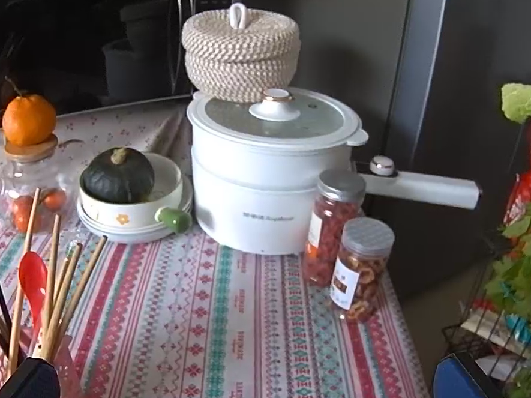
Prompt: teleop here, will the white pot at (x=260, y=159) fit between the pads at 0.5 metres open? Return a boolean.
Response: True

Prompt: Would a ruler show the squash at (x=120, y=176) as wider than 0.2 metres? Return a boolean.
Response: False

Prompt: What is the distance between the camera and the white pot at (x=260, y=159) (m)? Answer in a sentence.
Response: In this image, the depth of the white pot at (x=260, y=159) is roughly 0.523 metres.

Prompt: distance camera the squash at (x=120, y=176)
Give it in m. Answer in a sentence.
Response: The squash at (x=120, y=176) appears at a camera distance of 0.590 metres.

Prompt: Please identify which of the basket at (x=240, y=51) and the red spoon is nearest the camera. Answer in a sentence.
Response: Looking at the basket at (x=240, y=51) and the red spoon, the camera sits closer to the red spoon.

